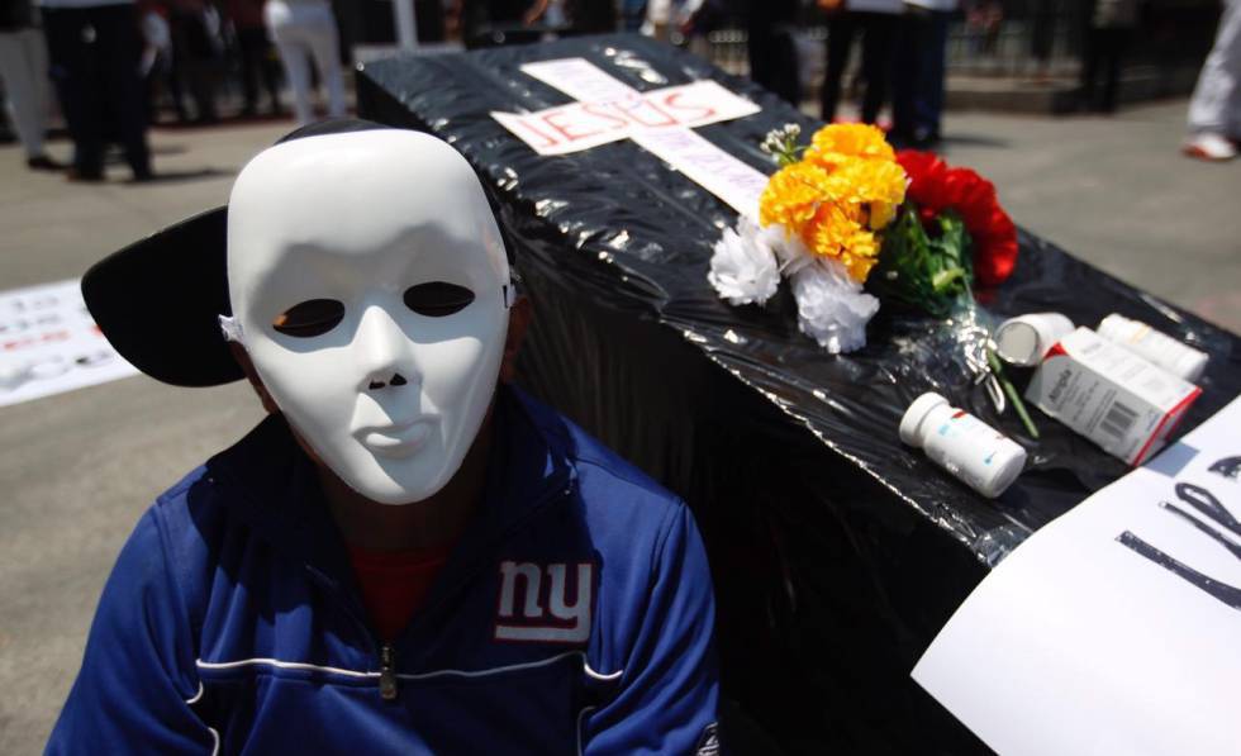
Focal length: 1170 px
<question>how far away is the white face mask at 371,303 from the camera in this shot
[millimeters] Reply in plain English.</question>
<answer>Along the camera's viewing axis, the white face mask at 371,303 is 699 mm out.</answer>
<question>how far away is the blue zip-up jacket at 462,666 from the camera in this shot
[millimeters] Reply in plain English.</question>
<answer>Along the camera's viewing axis, the blue zip-up jacket at 462,666 is 773 mm out.</answer>
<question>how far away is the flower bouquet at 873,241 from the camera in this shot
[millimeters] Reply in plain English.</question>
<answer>Along the camera's viewing axis, the flower bouquet at 873,241 is 984 mm out.</answer>
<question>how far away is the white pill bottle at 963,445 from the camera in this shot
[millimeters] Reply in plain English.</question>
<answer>Along the camera's viewing axis, the white pill bottle at 963,445 is 850 mm out.</answer>
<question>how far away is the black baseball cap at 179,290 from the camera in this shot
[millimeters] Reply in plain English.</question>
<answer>Along the camera's viewing axis, the black baseball cap at 179,290 is 784 mm out.</answer>
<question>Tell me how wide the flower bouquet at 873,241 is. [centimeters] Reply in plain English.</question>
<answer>The flower bouquet at 873,241 is roughly 21.9 cm across.</answer>
